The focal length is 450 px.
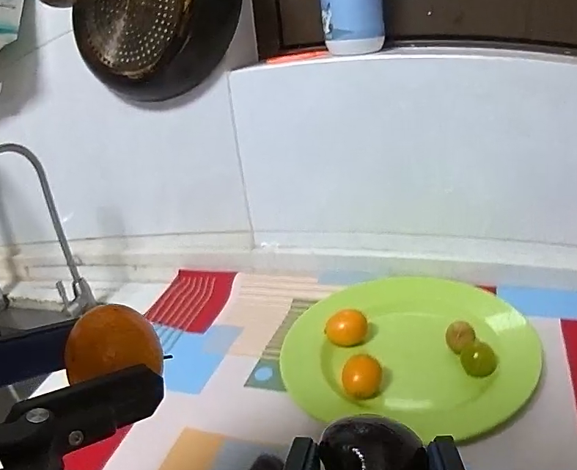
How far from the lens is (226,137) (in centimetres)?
49.0

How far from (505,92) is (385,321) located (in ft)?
0.803

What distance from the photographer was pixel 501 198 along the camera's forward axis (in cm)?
40.6

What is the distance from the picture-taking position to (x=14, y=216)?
2.260 ft

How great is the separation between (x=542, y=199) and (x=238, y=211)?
330mm

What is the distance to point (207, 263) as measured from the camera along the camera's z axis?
1.806ft

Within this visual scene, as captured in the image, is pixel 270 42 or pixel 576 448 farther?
pixel 270 42

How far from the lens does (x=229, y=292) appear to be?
1.680 ft

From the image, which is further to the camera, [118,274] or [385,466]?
[118,274]

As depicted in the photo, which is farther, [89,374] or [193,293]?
[193,293]

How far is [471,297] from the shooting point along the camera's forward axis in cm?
40.7

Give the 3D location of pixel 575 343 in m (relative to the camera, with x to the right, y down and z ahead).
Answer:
(0.259, 0.090, 0.341)

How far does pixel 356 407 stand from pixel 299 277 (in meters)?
0.204

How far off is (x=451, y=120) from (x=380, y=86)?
73 mm

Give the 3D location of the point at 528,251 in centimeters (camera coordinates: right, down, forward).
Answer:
(24.1, 0.9, 41.1)

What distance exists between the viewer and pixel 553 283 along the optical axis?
398mm

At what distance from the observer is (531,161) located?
0.381 meters
